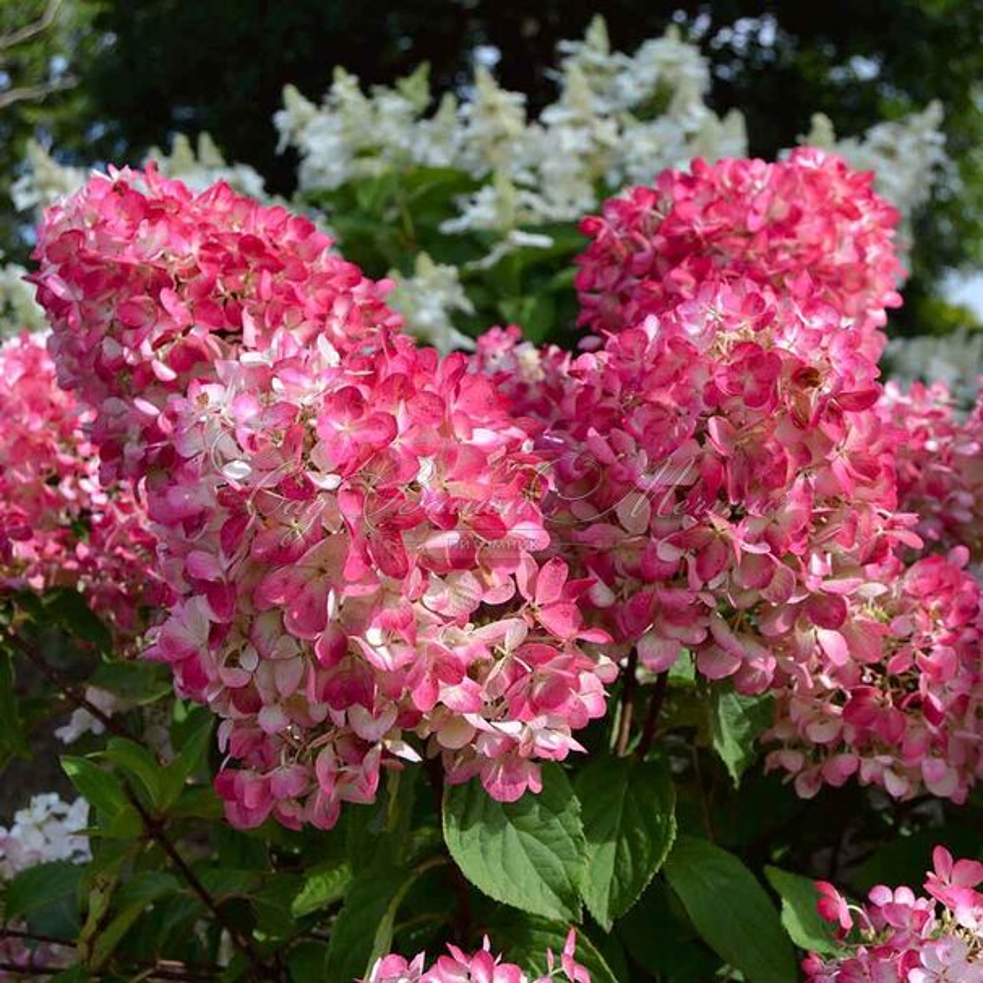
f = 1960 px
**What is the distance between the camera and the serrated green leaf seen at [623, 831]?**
85.7 cm.

